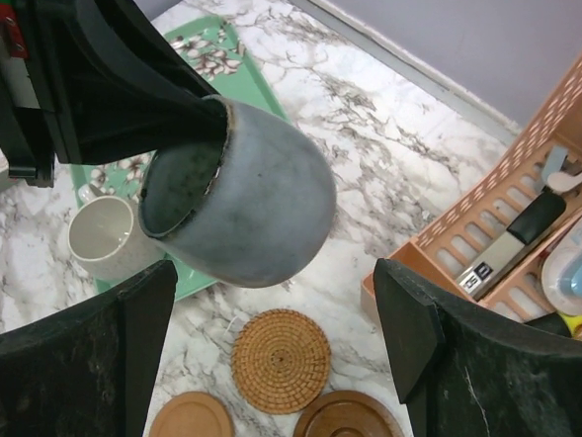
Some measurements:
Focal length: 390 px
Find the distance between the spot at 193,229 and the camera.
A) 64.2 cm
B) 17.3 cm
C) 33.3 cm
B

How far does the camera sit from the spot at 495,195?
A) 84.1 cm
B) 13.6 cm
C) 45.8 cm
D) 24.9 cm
C

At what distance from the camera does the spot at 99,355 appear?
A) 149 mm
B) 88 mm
B

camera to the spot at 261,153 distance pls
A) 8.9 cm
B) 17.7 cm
B

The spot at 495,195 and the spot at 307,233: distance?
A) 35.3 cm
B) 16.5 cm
A

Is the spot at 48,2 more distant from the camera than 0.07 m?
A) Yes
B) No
A

